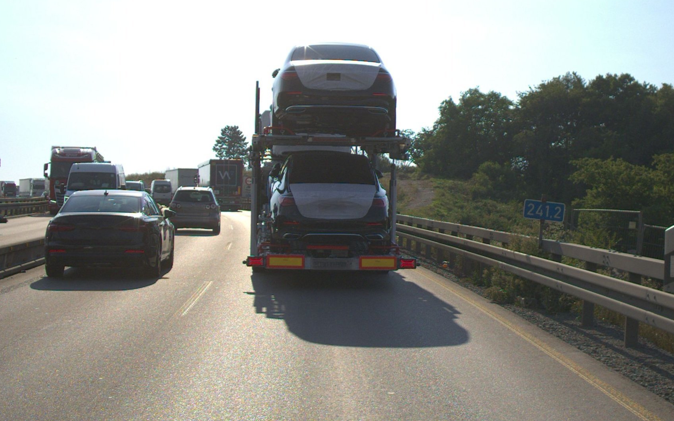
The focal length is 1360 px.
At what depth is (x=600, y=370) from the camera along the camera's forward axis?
455 inches

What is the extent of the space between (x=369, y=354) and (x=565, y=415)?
3.51 meters

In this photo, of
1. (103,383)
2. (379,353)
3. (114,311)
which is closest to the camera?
(103,383)

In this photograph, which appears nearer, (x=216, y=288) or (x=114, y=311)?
(x=114, y=311)

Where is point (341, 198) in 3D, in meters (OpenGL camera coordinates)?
(0.07, 0.17, -19.63)

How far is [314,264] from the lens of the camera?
1986cm

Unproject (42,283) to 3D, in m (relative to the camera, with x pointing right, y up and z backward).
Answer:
(-4.49, -1.11, -20.77)

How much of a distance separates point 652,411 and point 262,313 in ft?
25.3

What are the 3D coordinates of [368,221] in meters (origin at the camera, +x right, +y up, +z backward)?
(0.46, -0.16, -19.68)

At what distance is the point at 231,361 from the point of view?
1183 cm

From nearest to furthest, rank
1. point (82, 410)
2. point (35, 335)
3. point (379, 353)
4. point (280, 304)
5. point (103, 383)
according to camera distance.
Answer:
point (82, 410) → point (103, 383) → point (379, 353) → point (35, 335) → point (280, 304)

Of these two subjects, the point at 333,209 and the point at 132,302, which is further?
the point at 333,209

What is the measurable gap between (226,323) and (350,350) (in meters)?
2.69

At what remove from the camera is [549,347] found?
522 inches

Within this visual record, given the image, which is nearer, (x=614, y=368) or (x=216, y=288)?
(x=614, y=368)

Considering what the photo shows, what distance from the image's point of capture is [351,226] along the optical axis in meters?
19.6

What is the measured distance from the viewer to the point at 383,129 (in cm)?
2390

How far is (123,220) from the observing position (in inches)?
826

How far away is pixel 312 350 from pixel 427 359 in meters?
1.16

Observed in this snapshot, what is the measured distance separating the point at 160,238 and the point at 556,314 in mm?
7073

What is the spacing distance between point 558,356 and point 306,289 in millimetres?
8662

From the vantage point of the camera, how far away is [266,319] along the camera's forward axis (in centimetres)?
1573

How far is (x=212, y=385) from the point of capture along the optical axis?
34.0 feet
